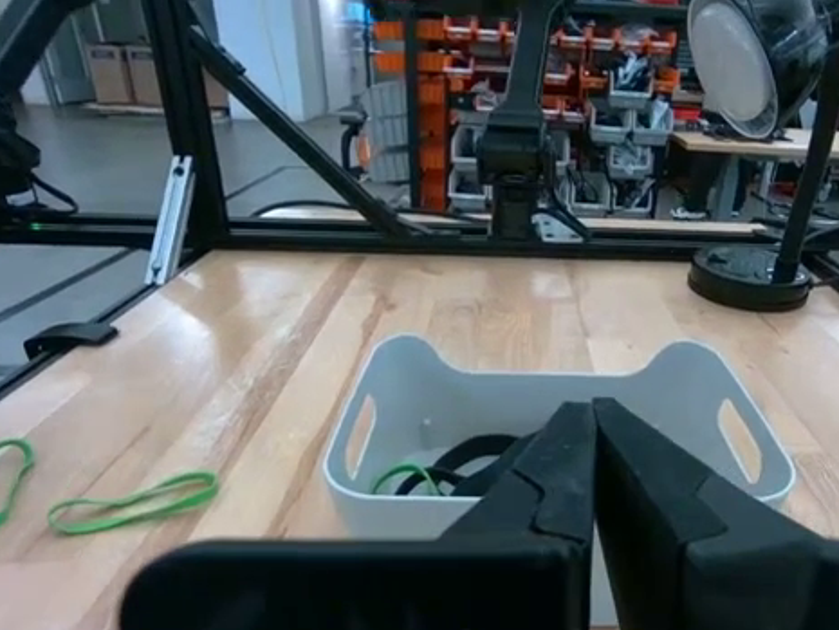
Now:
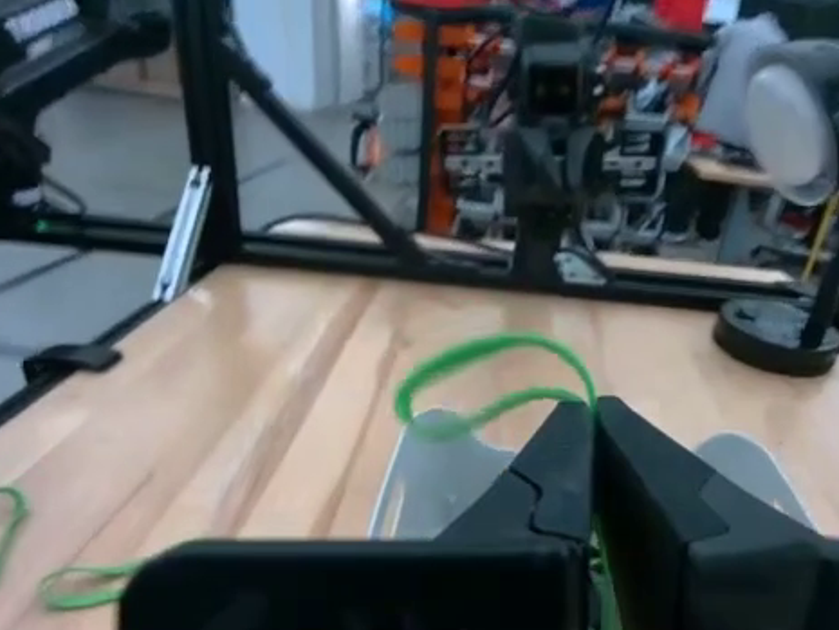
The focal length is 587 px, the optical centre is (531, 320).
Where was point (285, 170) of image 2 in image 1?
[283, 175]
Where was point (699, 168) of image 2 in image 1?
[684, 140]
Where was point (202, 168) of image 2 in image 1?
[184, 159]
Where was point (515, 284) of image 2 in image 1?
[495, 248]
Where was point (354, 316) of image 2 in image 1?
[340, 286]
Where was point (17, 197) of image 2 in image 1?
[10, 199]
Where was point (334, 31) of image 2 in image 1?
[317, 35]
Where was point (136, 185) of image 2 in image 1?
[133, 202]
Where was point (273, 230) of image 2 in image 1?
[261, 215]
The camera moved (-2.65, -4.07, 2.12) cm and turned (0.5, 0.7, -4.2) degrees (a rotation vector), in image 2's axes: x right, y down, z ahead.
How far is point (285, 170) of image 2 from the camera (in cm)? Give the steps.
Match in image 1: (283, 175)
Lens distortion: small
Without the rotation = (283, 175) rotated by (-0.5, -0.7, 4.2) degrees = (286, 162)
Disparity in y = 162 − 170 = -8 px, too small to triangulate
Depth by eye ≈ 353.0 cm
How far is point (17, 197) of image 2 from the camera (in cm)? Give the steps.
Match in image 1: (10, 199)
Lens distortion: small
Without the rotation = (10, 199) rotated by (-0.5, -0.7, 4.2) degrees = (8, 165)
Disparity in y = 165 − 197 = -32 px
Pixels from centre = 165 − 320 = -155 px
Depth = (focal length × move down − pixels from centre × move ahead) / disparity = (587 × (-4.07) − (-155) × 2.12) / (-32) = (-2389.09 − (-328.6)) / (-32) = -2060.49 / (-32) = 64.4 cm
